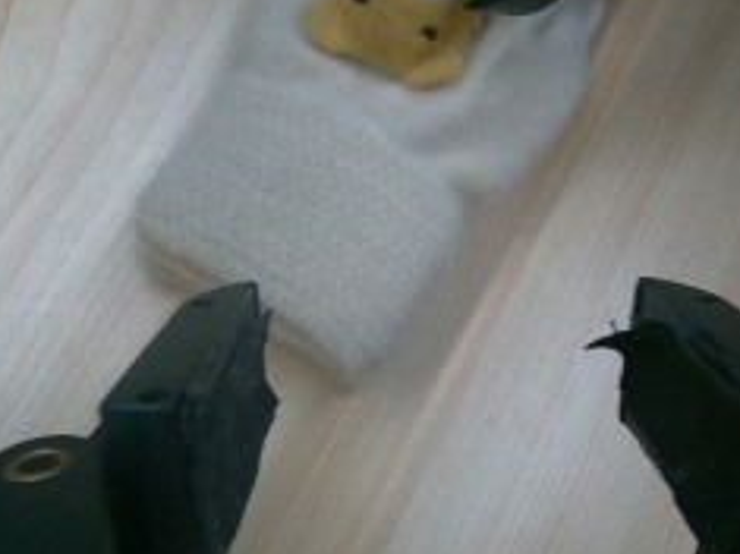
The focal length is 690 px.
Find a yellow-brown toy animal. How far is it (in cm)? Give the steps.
Position in the image: (388, 20)
Edge pixels: (303, 26), (477, 26)
Size in pixels = 477 - 303 = 174 px
Real size ≈ 4.3 cm
Distance from the camera = focal length * real size / size in pixels = 690 * 4.3 / 174 = 17.1 cm
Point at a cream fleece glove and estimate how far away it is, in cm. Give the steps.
Position in the image: (329, 174)
Edge pixels: (233, 41), (487, 194)
Size in pixels = sqrt((487 - 233)^2 + (194 - 41)^2) = 297 px
Real size ≈ 7.6 cm
Distance from the camera = focal length * real size / size in pixels = 690 * 7.6 / 297 = 17.7 cm
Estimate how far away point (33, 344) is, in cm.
18.0
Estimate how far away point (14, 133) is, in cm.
19.3
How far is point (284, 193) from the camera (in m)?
0.16
